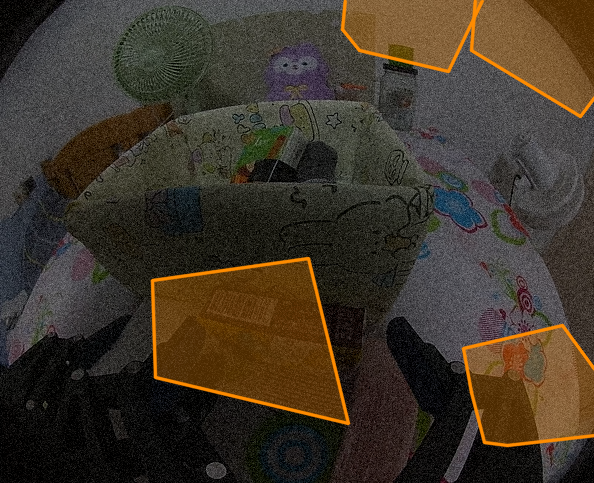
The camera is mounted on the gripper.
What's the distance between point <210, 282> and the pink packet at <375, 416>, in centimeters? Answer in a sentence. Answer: Going straight from point <210, 282> to the pink packet at <375, 416> covers 11.2 centimetres.
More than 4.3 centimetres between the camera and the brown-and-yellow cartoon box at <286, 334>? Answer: yes
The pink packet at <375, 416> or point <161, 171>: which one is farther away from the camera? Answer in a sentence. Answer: In terms of distance to the camera, between the pink packet at <375, 416> and point <161, 171> the larger belongs to point <161, 171>.
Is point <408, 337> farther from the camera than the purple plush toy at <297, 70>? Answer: no
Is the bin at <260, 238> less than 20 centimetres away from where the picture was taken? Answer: yes
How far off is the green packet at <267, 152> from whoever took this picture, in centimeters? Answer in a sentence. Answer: The z-distance from the camera to the green packet at <267, 152> is 15.1 centimetres.
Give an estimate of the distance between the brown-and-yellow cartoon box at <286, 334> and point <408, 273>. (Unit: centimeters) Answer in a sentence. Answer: The distance of the brown-and-yellow cartoon box at <286, 334> from point <408, 273> is about 5.9 centimetres.
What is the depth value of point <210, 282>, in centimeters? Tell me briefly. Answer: In camera coordinates, point <210, 282> has a depth of 11.0 centimetres.
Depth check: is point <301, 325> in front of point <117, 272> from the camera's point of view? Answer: yes
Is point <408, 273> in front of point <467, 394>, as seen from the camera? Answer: no
